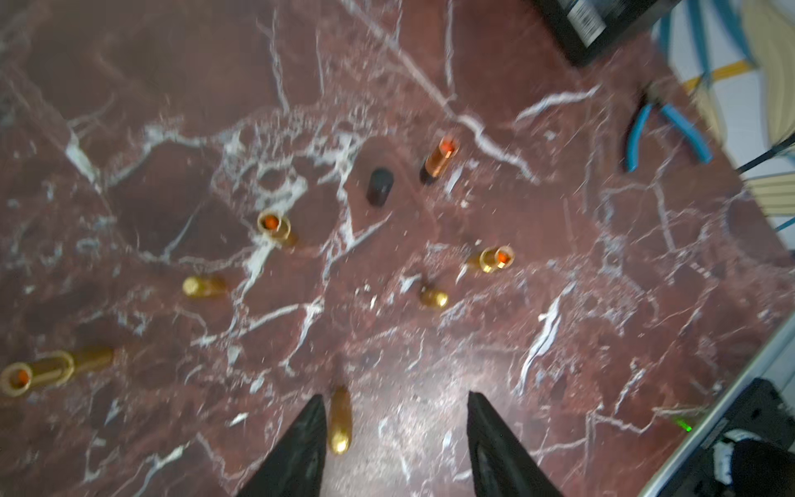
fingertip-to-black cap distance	17cm
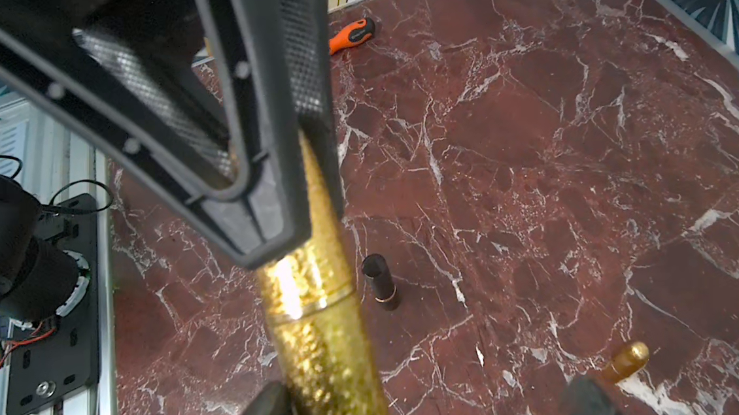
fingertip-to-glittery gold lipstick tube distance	4cm
